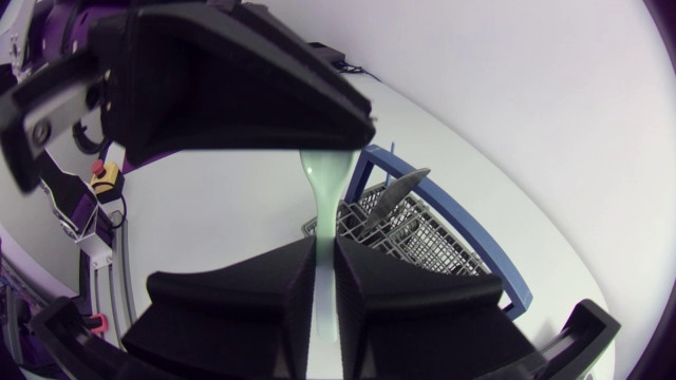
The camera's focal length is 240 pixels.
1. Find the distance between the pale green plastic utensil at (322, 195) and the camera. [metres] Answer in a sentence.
From where the picture was taken, the pale green plastic utensil at (322, 195) is about 0.095 m away.
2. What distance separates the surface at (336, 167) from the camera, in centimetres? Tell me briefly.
The depth of the surface at (336, 167) is 9.3 cm.
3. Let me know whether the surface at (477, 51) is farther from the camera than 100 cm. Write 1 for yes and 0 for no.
0
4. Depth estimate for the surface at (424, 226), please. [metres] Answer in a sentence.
The range from the camera to the surface at (424, 226) is 0.269 m.
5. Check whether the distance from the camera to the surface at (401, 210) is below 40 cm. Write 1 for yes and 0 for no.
1
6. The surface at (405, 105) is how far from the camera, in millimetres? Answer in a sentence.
Seen from the camera, the surface at (405, 105) lies at a depth of 742 mm.
